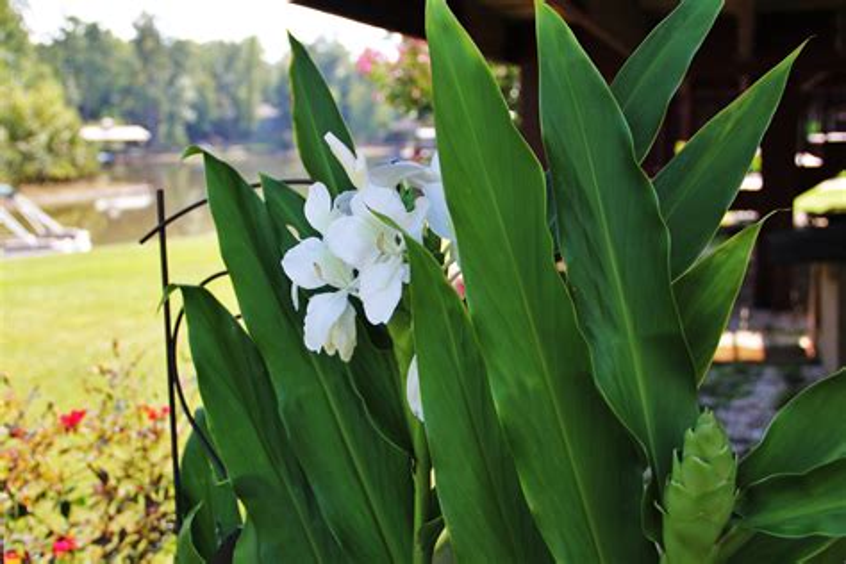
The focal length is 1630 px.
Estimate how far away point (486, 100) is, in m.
1.32
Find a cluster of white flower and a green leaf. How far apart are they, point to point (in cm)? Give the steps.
Cluster of white flower: pixel (361, 245), depth ~ 142.6 cm
Green leaf: pixel (716, 166), depth ~ 143.8 cm
Gap across the image ~ 32.1 cm
Depth gap = 143.8 - 142.6 = 1.2 cm
Straight-line distance = sqrt(gap across the image**2 + depth gap**2) = sqrt(32.1**2 + 1.2**2) = 32.1 cm
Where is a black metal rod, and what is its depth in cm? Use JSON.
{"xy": [170, 356], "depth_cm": 173.0}
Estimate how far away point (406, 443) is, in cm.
157.2
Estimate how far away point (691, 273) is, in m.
1.44
